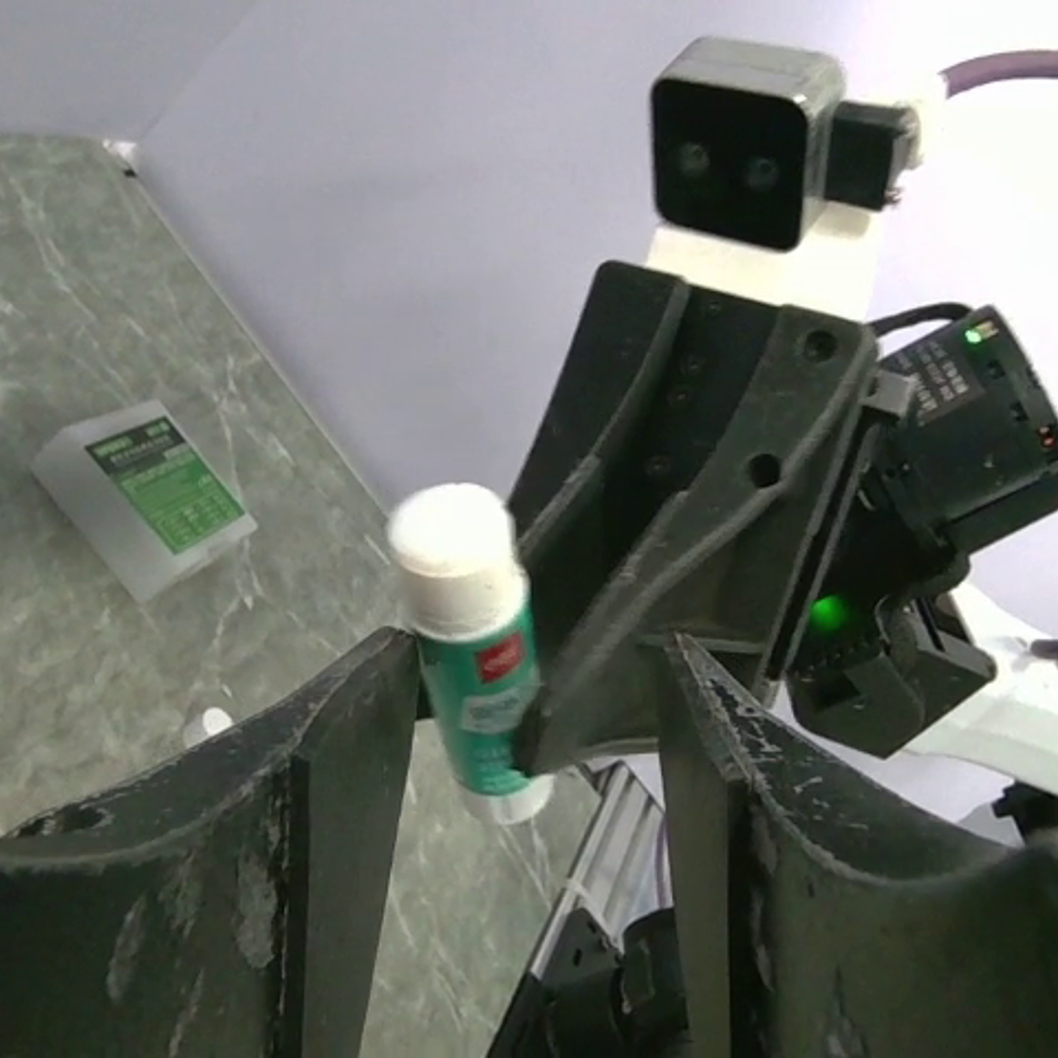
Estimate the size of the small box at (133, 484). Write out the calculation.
True size ~ 10.7 cm
Edge pixels: (84, 421), (199, 567)
Size in pixels = sqrt((199 - 84)**2 + (567 - 421)**2) = 186 px
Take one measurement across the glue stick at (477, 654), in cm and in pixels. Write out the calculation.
True size ~ 1.8 cm
Edge pixels: (421, 665), (534, 644)
Size in pixels = sqrt((534 - 421)**2 + (665 - 644)**2) = 115 px
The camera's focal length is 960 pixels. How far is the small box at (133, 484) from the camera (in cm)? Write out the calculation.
Depth = focal length * true size / size in pixels = 960 * 10.7 / 186 = 55.2 cm
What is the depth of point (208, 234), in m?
0.849
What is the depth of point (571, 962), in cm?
69.9
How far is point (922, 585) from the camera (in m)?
0.315
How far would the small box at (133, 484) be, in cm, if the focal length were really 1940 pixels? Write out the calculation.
Depth = focal length * true size / size in pixels = 1940 * 10.7 / 186 = 111.6 cm
